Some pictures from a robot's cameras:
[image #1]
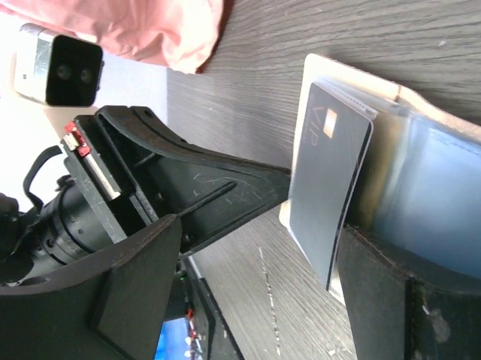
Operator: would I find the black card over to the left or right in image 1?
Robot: right
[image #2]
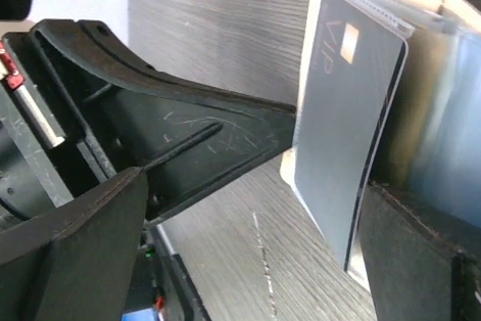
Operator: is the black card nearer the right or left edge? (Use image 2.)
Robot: right
